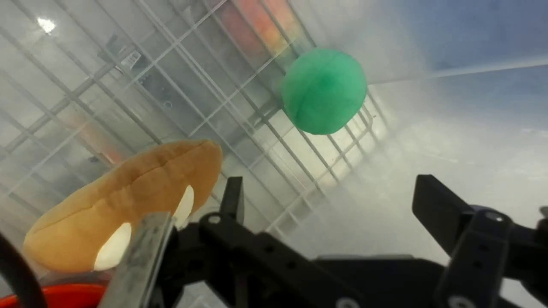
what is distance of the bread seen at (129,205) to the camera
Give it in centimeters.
21.5 centimeters

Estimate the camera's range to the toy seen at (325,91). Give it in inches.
8.9 inches

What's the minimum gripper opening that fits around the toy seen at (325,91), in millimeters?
65 millimeters

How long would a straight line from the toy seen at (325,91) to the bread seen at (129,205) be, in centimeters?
15.8 centimeters

